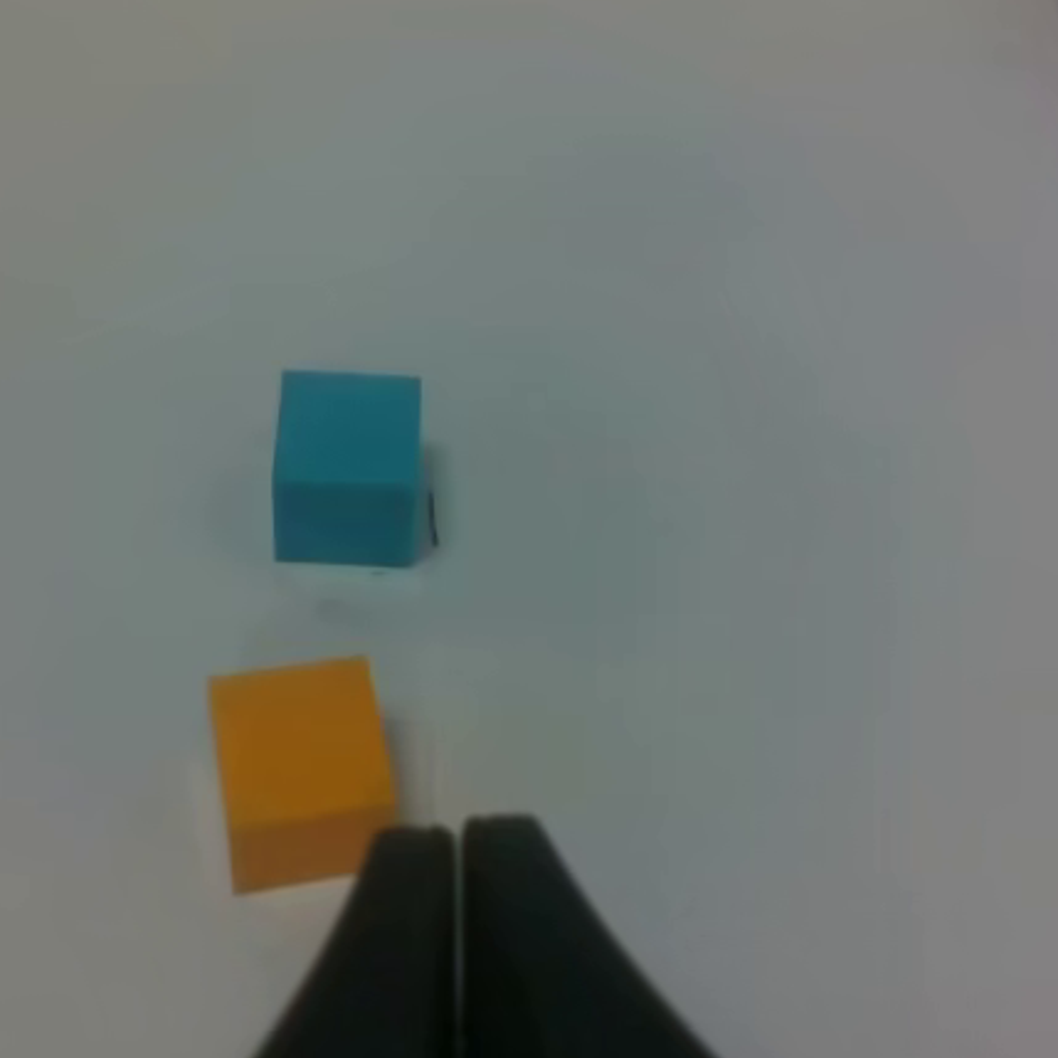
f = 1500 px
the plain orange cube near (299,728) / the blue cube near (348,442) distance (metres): 0.090
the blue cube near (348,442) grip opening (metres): 0.040
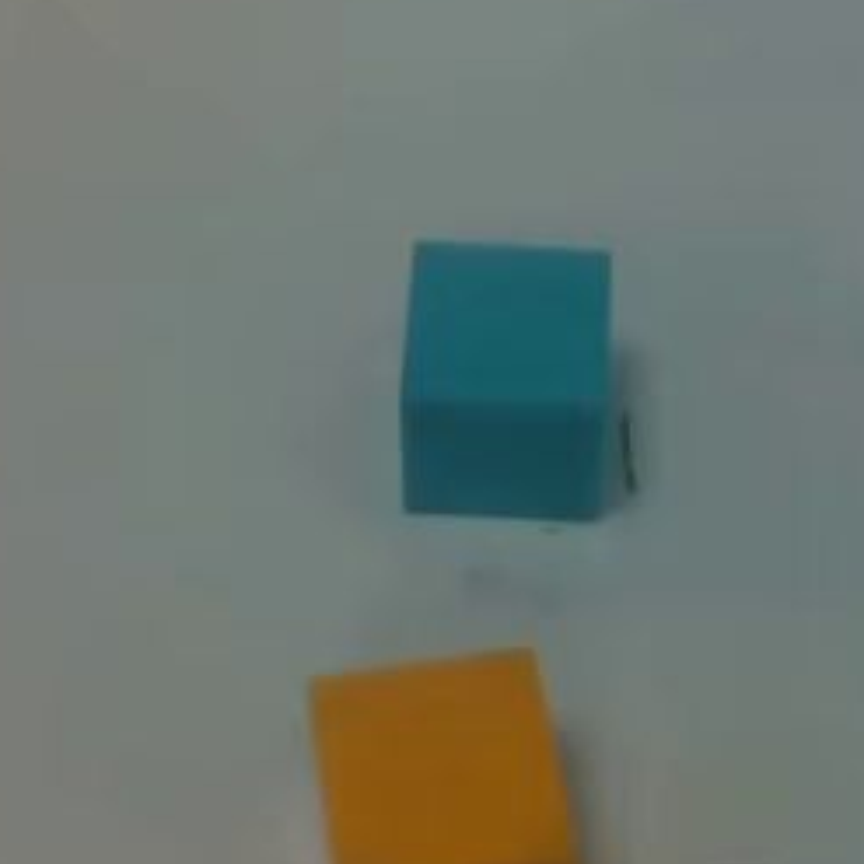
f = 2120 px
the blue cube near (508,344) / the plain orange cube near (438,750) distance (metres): 0.089
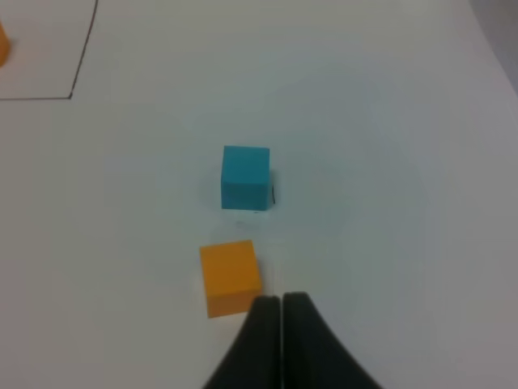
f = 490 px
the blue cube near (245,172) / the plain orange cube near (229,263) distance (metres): 0.087
